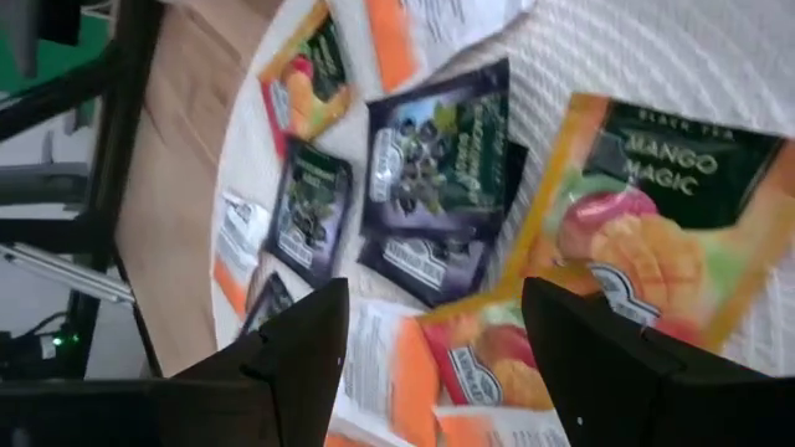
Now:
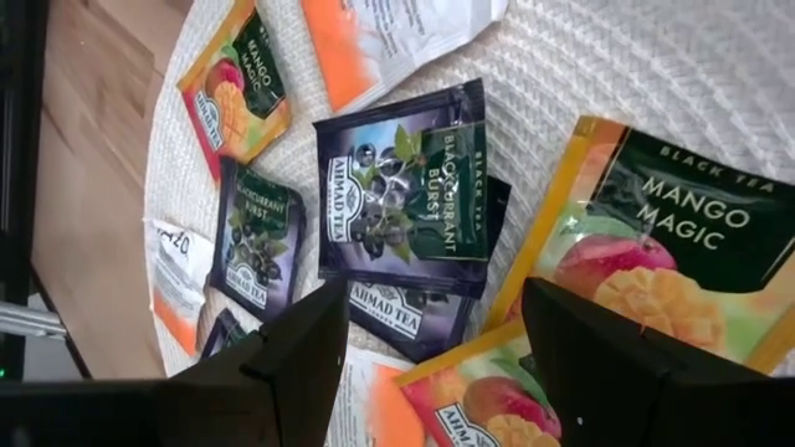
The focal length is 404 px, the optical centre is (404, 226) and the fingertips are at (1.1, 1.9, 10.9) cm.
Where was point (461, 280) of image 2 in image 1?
[482, 229]
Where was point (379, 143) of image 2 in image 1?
[420, 116]
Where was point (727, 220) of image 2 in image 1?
[698, 167]
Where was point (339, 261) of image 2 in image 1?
[378, 219]
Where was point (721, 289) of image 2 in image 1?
[698, 227]
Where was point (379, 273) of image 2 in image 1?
[411, 228]
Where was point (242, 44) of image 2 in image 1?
[315, 41]
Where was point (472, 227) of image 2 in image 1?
[493, 183]
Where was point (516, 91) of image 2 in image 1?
[539, 70]
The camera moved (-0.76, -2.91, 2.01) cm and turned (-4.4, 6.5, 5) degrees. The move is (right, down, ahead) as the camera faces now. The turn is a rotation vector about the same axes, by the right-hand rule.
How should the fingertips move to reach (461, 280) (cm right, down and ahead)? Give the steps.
Same point in image 1: (482, 229)
Lens distortion: small
Without the rotation = (482, 229) rotated by (4.4, -6.5, -5) degrees = (434, 193)
Shift in y = 193 - 280 = -87 px
Pixels from centre = 193 - 226 = -33 px
Depth = (focal length * move down - pixels from centre * move ahead) / shift = (404 * (-2.91) - (-33) * 2.01) / (-87) = (-1175.64 - (-66.33)) / (-87) = -1109.31 / (-87) = 12.8 cm
Right of the camera = (x - centre x) * depth / focal length = (461 - 404) * 12.8 / 404 = 1.8 cm
Down from the camera = (y - centre y) * depth / focal length = (280 - 226) * 12.8 / 404 = 1.7 cm
From the fingertips = (right, down, depth) - fingertips = (1.8, 1.7, 12.8) - (1.1, 1.9, 10.9) = (0.7, -0.2, 1.9) cm
Between the fingers? no
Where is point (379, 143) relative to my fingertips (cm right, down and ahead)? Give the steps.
Same point in image 1: (420, 116)
Lens distortion: small
Without the rotation = (420, 116) rotated by (4.4, -6.5, -5) degrees = (363, 82)
Shift in y = 82 - 143 = -61 px
Pixels from centre = 82 - 226 = -144 px
Depth = (focal length * move down - pixels from centre * move ahead) / shift = (404 * (-2.91) - (-144) * 2.01) / (-61) = (-1175.64 - (-289.44)) / (-61) = -886.2 / (-61) = 14.5 cm
Right of the camera = (x - centre x) * depth / focal length = (379 - 404) * 14.5 / 404 = -0.9 cm
Down from the camera = (y - centre y) * depth / focal length = (143 - 226) * 14.5 / 404 = -3.0 cm
From the fingertips = (right, down, depth) - fingertips = (-0.9, -3.0, 14.5) - (1.1, 1.9, 10.9) = (-2.0, -4.9, 3.6) cm
Between the fingers? no
